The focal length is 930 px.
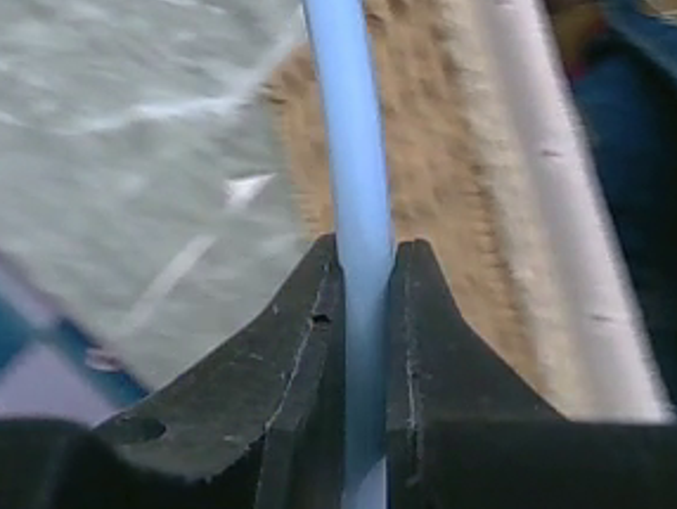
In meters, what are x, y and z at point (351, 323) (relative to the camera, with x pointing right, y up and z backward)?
(0.002, -0.008, -0.117)

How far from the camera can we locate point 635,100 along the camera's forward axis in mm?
269

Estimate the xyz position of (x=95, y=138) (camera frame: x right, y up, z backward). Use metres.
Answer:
(-0.099, 0.048, -0.385)

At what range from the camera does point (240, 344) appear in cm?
10.0

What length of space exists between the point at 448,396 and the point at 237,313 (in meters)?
0.316

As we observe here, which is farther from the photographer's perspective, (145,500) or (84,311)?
(84,311)

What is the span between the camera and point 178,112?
40.4 cm

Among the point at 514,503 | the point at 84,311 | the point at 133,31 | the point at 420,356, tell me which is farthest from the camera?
the point at 133,31

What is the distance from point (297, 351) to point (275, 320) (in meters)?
0.010

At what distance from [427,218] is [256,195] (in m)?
0.105

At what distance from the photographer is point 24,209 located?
0.366 meters

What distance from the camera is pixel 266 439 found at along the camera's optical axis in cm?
7.3

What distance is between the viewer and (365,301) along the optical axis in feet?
0.400

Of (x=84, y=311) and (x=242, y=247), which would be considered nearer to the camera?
(x=84, y=311)

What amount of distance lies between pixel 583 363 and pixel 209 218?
189 millimetres

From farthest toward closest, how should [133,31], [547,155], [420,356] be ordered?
[133,31], [547,155], [420,356]

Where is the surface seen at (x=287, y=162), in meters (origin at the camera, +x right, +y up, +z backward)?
(-0.023, 0.042, -0.420)

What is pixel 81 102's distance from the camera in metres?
0.386

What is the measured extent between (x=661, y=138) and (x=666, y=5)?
0.048 m

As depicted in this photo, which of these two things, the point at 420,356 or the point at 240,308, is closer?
the point at 420,356

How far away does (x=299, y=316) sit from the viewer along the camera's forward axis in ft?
0.355

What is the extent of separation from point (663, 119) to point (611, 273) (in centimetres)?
4.9

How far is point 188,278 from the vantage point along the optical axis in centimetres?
39.0
